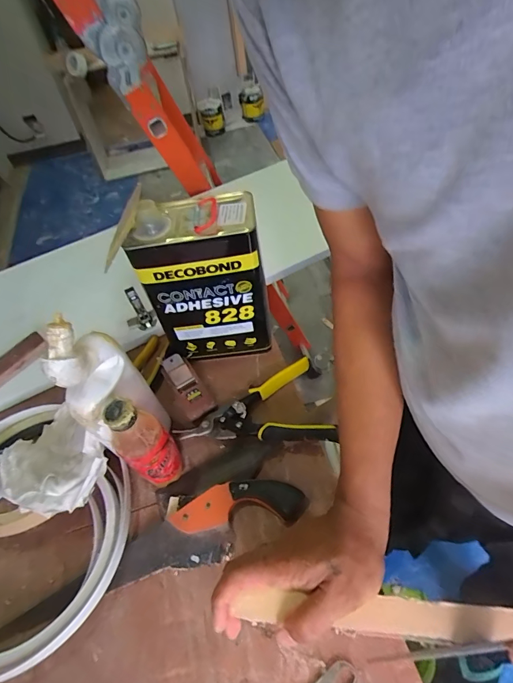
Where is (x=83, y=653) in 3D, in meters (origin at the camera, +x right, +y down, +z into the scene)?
(-0.190, 0.343, 0.412)

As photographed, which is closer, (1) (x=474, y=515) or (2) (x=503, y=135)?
(2) (x=503, y=135)

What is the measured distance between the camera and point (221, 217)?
46.3cm

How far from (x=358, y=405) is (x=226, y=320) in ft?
0.851

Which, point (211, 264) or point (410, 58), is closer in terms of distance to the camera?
point (410, 58)

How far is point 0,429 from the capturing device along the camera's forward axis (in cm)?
56.1

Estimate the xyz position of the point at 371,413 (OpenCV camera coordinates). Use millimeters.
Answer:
(107, 67, 348)

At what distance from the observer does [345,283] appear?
1.218 ft

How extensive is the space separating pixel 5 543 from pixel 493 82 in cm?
65.3

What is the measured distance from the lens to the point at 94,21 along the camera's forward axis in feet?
2.024

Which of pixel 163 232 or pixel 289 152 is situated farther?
pixel 163 232

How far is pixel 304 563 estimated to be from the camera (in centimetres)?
29.6

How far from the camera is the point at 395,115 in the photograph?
0.179 meters

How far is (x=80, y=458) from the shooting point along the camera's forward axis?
1.518 ft

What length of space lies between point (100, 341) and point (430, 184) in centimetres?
33.6

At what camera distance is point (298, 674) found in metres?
0.381

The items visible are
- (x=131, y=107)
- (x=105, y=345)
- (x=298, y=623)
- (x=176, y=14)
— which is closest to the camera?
(x=298, y=623)

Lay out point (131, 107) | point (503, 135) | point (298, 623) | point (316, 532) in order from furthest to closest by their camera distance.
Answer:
point (131, 107) > point (316, 532) > point (298, 623) > point (503, 135)

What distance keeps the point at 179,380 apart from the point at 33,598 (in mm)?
316

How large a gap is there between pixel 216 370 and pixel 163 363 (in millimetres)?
88

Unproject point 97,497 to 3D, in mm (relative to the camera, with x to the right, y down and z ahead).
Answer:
(-194, 191, 459)

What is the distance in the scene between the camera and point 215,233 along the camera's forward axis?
1.475 ft
